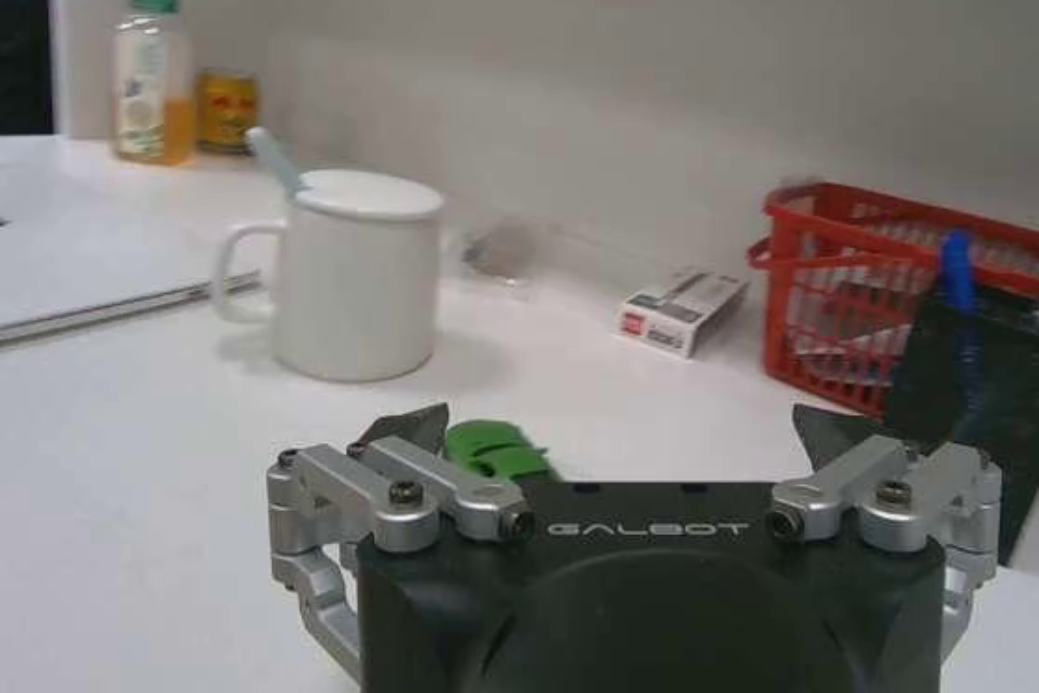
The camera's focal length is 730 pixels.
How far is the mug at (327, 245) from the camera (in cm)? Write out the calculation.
Actual size ≈ 11.2 cm
Edges: (319, 377), (332, 170)
Size in the image = √((332 − 319)² + (377 − 170)²) = 207 px
Depth = focal length × actual size / size in the image = 730 × 11.2 / 207 = 39.5 cm
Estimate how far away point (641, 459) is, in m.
0.36
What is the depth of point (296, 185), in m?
0.37
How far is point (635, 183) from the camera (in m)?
0.69
